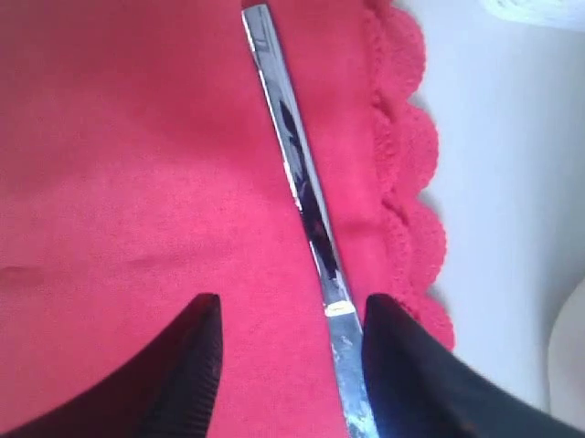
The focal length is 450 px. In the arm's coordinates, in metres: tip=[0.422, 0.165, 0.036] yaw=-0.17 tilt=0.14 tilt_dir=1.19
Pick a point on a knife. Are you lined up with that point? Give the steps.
Knife: pixel (305, 197)
Going straight down, the gripper lands at: (288, 262)
Gap right in the image ≈ 0.006 m
Gap up in the image ≈ 0.024 m
Image right, in the arm's axes = (cos(yaw), sin(yaw)) = (cos(-0.17), sin(-0.17)) = (0.986, -0.169)
Image up, in the arm's axes = (-sin(yaw), cos(yaw)) = (0.169, 0.986)
Move = gap right × image right + gap up × image up = 0.006 × (0.986, -0.169) + 0.024 × (0.169, 0.986) = (0.010, 0.023) m
Target = tip + move = (0.422, 0.165) + (0.010, 0.023) = (0.432, 0.188) m
Distance to move = √(0.010² + 0.023²) = 0.025 m
Lined up (within 0.02 m)? 0.025 ≥ 0.02, so no
